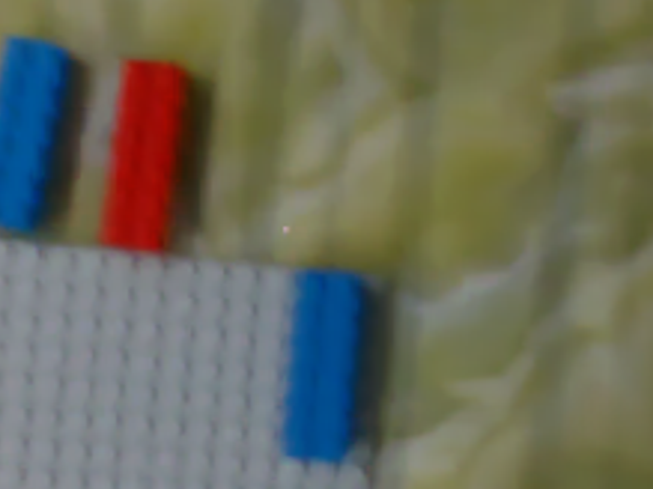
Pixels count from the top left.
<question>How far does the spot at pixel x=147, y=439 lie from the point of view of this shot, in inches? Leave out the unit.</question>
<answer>13.5</answer>
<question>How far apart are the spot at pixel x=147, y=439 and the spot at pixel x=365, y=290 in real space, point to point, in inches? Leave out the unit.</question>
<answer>2.7</answer>
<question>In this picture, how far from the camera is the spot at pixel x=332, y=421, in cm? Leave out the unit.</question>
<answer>34.1</answer>
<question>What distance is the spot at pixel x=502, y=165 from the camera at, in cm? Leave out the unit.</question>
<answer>35.3</answer>
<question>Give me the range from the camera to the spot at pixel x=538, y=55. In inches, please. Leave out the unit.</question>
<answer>14.0</answer>
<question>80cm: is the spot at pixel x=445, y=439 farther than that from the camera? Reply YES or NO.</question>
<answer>NO</answer>
